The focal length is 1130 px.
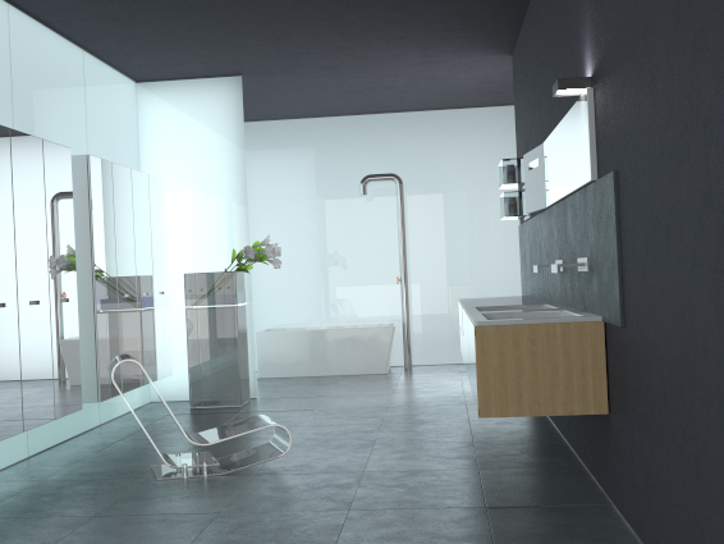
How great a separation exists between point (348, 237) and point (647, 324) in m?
11.9

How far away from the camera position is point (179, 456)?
8.47 metres

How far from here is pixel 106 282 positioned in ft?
34.0

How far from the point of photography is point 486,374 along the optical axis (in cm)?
658

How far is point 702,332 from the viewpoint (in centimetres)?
413

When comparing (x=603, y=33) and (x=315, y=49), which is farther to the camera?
(x=315, y=49)

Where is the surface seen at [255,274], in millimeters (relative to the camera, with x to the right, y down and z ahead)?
(-1613, 38, 17033)

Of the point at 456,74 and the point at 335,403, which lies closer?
the point at 335,403

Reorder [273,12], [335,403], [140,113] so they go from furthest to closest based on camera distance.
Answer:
[140,113], [335,403], [273,12]

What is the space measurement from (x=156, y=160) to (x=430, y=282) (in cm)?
519

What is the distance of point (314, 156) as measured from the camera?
16975 millimetres

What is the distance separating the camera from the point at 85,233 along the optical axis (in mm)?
10022

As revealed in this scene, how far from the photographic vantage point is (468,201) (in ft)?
55.2

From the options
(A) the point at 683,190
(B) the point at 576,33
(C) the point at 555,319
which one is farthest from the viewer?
(B) the point at 576,33

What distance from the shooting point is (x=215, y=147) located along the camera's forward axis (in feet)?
43.3

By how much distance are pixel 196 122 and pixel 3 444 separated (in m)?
5.50

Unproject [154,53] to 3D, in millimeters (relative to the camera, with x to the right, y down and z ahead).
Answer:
(-2161, -2273, 11696)

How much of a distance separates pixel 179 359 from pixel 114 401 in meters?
1.54

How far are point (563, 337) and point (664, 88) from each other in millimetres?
2244

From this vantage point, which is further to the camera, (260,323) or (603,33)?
(260,323)

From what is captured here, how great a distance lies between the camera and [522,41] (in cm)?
1141

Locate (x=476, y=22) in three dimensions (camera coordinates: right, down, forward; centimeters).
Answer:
(111, -243, 1109)

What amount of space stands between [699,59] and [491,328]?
283cm
